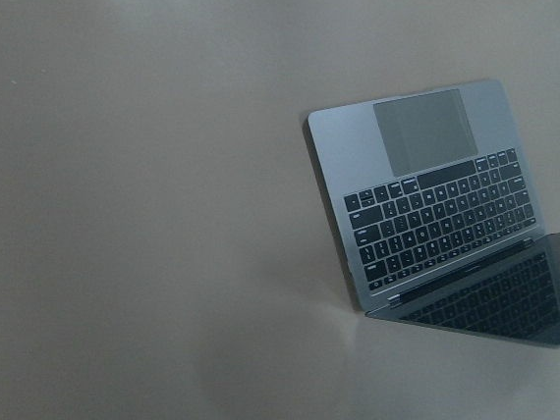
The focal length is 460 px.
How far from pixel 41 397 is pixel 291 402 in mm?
208

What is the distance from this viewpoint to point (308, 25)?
489 mm

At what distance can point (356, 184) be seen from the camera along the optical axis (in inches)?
18.69

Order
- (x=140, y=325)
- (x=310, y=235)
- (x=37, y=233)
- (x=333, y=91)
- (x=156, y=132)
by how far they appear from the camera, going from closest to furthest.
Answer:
(x=37, y=233), (x=140, y=325), (x=156, y=132), (x=310, y=235), (x=333, y=91)

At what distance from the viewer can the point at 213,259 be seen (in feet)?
1.341

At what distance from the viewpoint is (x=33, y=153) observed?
1.176 ft

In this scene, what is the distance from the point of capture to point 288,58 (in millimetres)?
472

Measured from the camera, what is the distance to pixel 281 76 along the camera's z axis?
0.465m

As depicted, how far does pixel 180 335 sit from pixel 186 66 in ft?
0.795

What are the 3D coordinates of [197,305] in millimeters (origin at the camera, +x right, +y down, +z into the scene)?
(-71, 83, 397)

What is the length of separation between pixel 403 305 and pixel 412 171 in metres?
0.150

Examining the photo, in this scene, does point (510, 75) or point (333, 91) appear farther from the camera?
point (510, 75)

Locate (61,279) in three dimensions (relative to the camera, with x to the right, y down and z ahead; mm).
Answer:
(-170, 54, 355)

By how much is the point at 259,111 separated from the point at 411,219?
0.660 feet

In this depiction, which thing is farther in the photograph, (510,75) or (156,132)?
(510,75)

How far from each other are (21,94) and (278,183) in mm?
232

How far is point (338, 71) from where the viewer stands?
498mm

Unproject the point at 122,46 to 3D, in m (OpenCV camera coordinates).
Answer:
(-0.139, -0.144, 0.400)

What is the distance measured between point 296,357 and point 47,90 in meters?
0.318

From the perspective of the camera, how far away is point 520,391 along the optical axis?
547 millimetres

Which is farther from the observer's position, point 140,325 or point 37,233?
point 140,325

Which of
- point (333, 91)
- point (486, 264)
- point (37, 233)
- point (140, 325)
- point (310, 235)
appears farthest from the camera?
point (486, 264)

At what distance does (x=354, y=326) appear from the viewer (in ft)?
1.513
